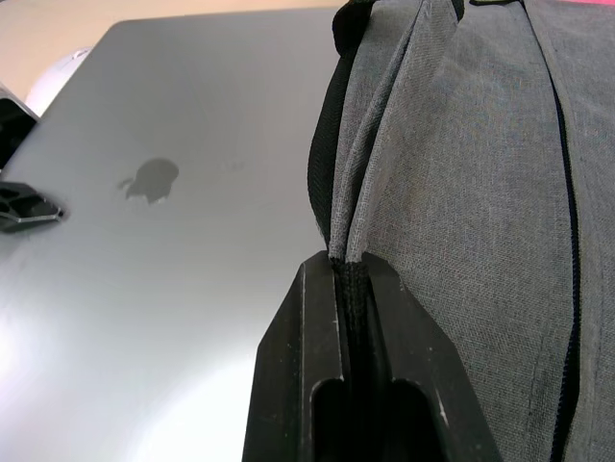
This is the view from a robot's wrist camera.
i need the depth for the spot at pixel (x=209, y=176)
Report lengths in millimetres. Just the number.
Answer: 188
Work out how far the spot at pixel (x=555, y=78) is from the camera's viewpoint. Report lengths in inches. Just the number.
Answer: 6.5
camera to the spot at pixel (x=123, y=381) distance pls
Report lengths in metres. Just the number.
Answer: 0.137
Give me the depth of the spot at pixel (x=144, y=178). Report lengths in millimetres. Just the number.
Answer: 196
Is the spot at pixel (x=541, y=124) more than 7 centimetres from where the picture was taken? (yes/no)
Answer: yes
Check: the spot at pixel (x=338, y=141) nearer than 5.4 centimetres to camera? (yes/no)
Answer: no
